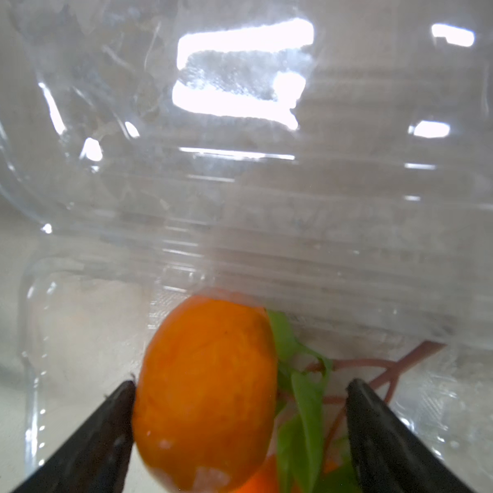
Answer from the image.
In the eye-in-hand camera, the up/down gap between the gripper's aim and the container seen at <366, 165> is 64 mm up.
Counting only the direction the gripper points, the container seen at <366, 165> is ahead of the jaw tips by 55 mm.
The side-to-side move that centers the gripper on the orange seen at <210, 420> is 10 mm to the left.
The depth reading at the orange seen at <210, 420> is 77 mm.
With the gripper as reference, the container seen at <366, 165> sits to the right.
